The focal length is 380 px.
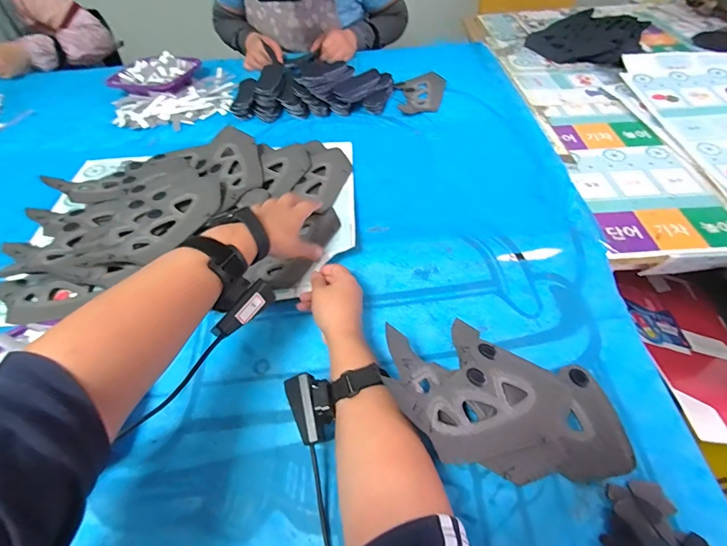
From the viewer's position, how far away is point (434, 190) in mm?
680

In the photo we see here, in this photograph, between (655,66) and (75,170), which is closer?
(75,170)

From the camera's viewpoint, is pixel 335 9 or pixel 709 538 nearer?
pixel 709 538

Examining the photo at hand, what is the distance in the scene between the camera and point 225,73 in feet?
3.39

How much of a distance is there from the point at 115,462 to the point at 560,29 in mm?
1376

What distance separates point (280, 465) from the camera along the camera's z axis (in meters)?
0.40

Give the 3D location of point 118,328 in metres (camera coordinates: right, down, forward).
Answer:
(-0.181, 0.041, 0.281)

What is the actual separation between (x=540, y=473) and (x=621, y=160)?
0.61 meters

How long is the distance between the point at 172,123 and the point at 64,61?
24.96 inches

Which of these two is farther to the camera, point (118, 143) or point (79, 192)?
point (118, 143)

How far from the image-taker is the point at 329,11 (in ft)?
3.46

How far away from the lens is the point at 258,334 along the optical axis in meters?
0.49

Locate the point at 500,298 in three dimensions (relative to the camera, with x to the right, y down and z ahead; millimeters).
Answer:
(188, 35, 519)

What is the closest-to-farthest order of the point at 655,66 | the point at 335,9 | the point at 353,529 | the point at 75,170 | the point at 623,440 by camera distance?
the point at 353,529 < the point at 623,440 < the point at 75,170 < the point at 655,66 < the point at 335,9

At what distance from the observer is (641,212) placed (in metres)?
0.62

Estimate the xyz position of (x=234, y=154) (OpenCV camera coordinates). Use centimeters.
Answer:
(-23.5, -21.6, 69.2)

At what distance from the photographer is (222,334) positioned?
0.38 m

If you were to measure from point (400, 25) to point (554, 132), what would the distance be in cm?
72.9

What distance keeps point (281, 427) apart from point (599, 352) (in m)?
0.39

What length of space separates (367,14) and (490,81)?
0.50 meters

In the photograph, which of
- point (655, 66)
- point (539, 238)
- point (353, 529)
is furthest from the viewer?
point (655, 66)

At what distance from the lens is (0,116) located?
94.6 cm

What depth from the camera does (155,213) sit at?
1.962 feet
